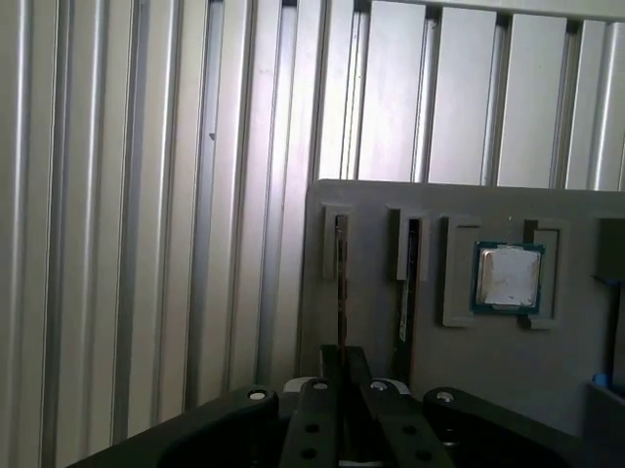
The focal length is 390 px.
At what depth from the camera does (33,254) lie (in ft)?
0.69

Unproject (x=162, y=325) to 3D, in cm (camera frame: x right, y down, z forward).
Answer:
(-8.4, 4.9, 21.5)

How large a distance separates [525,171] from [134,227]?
0.719 feet

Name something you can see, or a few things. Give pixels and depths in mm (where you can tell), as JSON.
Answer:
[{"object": "bare table slats", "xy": [146, 194], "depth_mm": 210}, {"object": "grey holder block", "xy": [371, 205], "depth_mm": 204}, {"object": "CPU chip", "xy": [505, 277], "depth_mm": 197}, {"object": "ram", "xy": [339, 283]}]

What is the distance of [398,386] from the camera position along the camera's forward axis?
0.12 m

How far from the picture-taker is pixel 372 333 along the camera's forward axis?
8.22 inches

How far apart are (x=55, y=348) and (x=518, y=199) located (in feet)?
0.88

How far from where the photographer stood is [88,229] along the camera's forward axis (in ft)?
0.69

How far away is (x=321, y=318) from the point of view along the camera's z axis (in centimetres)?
20.9

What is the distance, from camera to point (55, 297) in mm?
213

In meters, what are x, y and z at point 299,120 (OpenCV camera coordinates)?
(-0.008, -0.064, 0.210)

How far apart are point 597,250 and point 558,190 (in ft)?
0.13

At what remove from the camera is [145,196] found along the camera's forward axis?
210 mm

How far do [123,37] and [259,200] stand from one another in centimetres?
11.4

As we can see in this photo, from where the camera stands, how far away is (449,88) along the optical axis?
0.690ft
